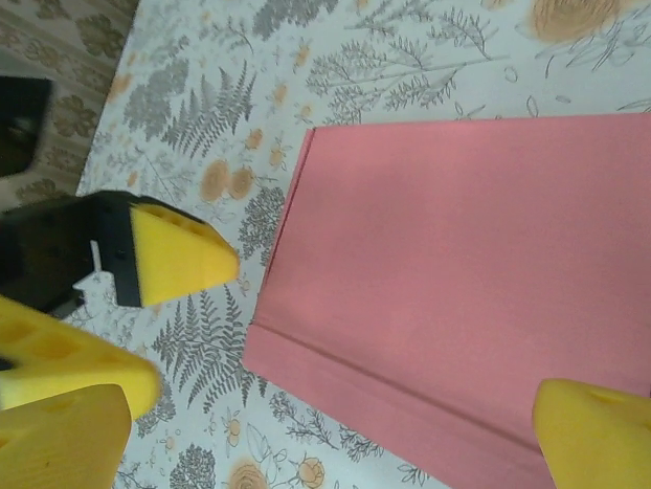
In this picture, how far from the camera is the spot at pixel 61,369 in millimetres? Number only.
107
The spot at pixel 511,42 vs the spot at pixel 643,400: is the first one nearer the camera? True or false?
False
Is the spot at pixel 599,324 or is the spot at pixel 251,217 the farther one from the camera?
spot at pixel 251,217
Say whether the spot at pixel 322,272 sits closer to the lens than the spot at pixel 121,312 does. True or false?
True
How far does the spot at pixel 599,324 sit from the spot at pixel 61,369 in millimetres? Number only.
173
